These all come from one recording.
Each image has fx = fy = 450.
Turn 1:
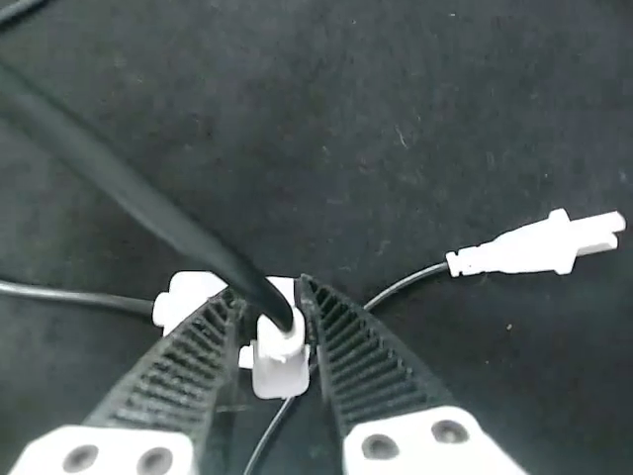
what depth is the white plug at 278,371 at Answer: 11.6 cm.
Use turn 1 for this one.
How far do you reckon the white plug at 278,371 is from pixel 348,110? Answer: 10.2 cm.
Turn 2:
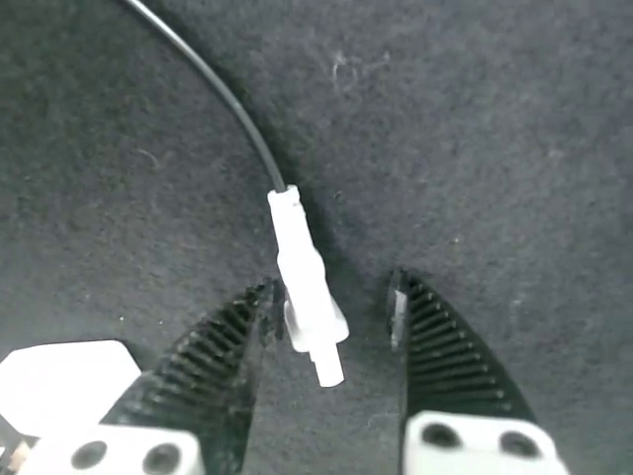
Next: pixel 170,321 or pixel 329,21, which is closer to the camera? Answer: Pixel 329,21.
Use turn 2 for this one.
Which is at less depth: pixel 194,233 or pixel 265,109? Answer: Pixel 265,109.
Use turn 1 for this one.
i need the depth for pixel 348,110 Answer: 17.2 cm.
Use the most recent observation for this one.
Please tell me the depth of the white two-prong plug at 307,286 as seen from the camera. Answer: 11.1 cm.
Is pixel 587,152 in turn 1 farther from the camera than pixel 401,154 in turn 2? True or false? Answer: True.
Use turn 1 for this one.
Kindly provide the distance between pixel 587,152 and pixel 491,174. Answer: 3.4 cm.
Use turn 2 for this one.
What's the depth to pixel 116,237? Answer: 12.6 cm.
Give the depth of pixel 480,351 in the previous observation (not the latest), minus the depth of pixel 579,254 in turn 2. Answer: 4.0 cm.
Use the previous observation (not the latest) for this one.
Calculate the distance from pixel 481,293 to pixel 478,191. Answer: 3.6 cm.
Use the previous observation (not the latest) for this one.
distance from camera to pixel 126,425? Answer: 7.8 cm.
